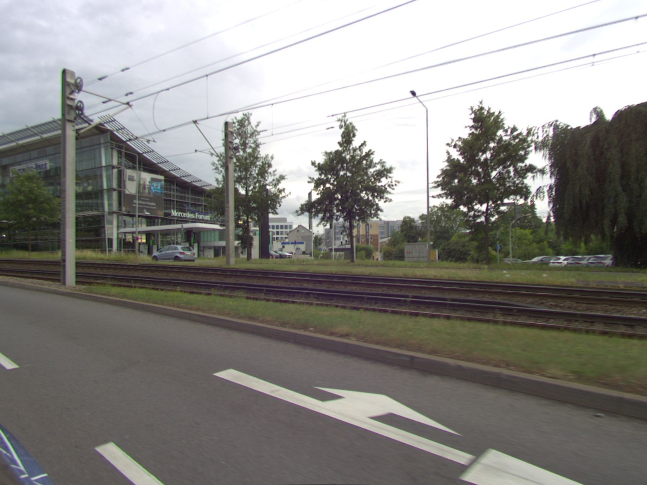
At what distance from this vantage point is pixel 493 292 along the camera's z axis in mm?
10655

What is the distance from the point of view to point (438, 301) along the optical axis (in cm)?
1038

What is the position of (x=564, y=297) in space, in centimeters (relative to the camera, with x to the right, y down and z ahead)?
(580, 129, 967)

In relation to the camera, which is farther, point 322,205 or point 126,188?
point 126,188

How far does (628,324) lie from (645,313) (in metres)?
1.13

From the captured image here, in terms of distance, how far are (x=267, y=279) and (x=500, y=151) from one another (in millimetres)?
18146

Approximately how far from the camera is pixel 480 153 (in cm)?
2546

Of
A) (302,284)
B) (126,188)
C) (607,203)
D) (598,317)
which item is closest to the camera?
(598,317)

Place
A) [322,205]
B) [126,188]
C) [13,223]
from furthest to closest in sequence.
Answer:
1. [126,188]
2. [13,223]
3. [322,205]

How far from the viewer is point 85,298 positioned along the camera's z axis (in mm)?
11348

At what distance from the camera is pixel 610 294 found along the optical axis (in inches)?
408

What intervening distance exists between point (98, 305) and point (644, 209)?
996 inches

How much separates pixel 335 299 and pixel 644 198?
781 inches

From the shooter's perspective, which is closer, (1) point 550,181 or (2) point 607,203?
(2) point 607,203

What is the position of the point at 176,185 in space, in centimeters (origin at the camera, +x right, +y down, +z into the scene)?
(-2898, -1095, 7972)

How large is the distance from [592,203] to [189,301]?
23.8 m

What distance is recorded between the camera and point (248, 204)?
34.7 metres

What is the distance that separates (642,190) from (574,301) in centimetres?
1751

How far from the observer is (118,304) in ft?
33.0

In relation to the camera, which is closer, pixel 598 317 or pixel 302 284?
pixel 598 317

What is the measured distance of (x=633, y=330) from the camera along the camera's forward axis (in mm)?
7164

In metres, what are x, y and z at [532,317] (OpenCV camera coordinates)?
(4.41, 1.53, 8.47)

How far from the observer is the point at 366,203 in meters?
29.4
